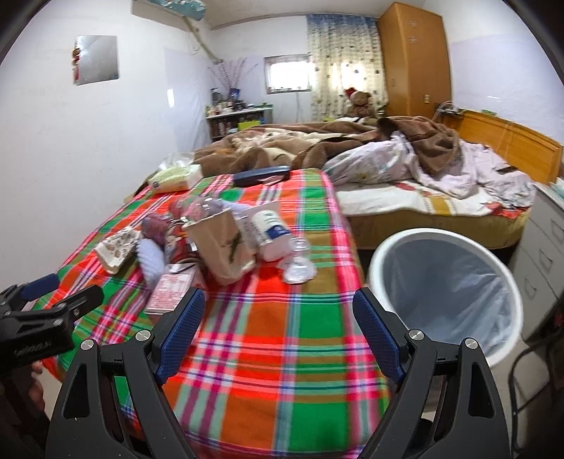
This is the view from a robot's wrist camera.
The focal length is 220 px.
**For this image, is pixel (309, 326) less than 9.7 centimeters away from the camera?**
No.

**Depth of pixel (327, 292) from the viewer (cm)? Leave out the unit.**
23

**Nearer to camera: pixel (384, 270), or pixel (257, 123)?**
pixel (384, 270)

